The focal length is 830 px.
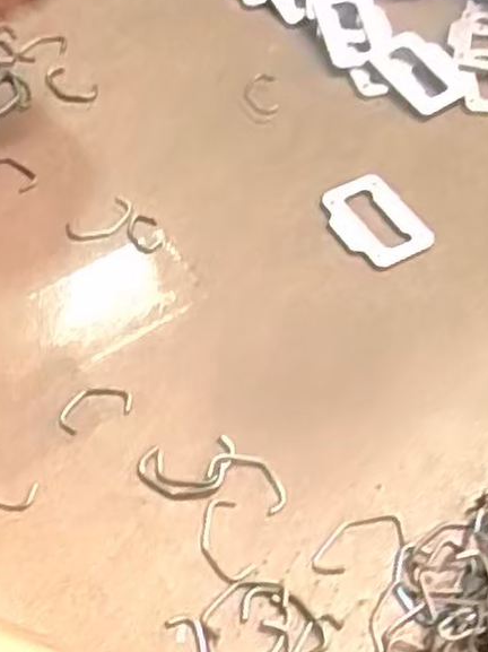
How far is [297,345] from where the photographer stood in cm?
37.0

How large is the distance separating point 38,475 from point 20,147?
187mm

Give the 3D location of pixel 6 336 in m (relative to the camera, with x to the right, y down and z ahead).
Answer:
(-0.104, 0.005, 0.363)

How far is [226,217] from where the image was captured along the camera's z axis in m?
0.42

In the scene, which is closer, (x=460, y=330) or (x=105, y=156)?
(x=460, y=330)

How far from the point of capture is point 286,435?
1.127 feet

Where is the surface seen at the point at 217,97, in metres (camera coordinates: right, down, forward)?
(-0.015, -0.124, 0.466)

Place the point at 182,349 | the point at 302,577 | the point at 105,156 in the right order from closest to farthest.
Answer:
the point at 302,577
the point at 182,349
the point at 105,156

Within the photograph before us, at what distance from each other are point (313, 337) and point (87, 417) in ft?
0.35

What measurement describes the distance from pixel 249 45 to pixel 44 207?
16.4 cm

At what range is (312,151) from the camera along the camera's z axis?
44.7cm

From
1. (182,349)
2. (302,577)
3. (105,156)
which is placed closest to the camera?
(302,577)

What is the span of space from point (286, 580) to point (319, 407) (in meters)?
0.08

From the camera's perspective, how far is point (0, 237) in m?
0.40

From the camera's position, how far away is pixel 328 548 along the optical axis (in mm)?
315

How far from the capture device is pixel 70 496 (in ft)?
1.06

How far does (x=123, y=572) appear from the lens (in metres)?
0.31

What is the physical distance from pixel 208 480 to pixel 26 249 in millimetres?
148

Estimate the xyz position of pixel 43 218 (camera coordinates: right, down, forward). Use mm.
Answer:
(-98, -52, 408)

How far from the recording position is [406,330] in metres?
0.38

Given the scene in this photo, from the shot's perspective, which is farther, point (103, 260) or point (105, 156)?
point (105, 156)

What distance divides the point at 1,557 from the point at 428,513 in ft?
0.54

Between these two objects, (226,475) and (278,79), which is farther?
(278,79)
